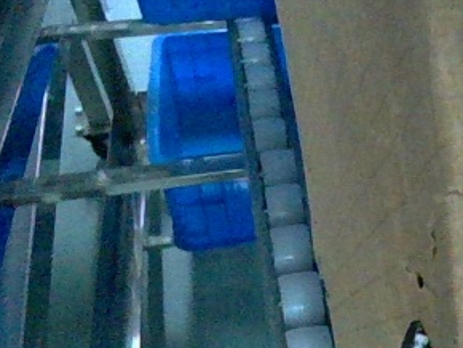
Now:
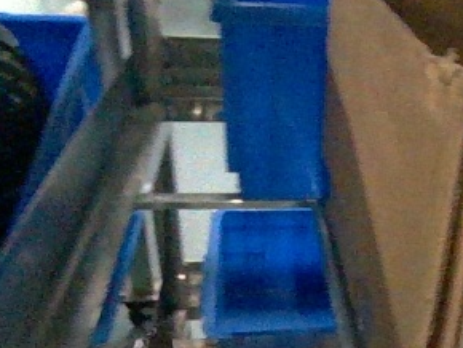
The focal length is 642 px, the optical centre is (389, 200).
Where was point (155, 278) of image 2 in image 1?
[108, 110]
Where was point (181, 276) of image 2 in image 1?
[135, 108]
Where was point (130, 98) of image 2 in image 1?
out of view
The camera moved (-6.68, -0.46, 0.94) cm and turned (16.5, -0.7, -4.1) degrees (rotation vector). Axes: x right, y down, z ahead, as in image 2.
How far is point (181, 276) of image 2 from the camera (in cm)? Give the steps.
In image 1: (135, 108)
Lens distortion: small
Corrected for the turn = (135, 108) rotated by (-16.5, 0.7, 4.1) degrees = (145, 276)
Shift in x = 145 − 181 = -36 px
Pixels from centre = 145 − 389 = -244 px
Depth = (focal length × move right − pixels from centre × move ahead) ÷ shift = (642 × (-6.68) − (-244) × 0.94) ÷ (-36) = (-4288.56 − (-229.36)) ÷ (-36) = -4059.2 ÷ (-36) = 112.8 cm
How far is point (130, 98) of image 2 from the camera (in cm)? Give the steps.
In image 1: out of view, so can't triangulate
Depth by eye ≈ 77.2 cm
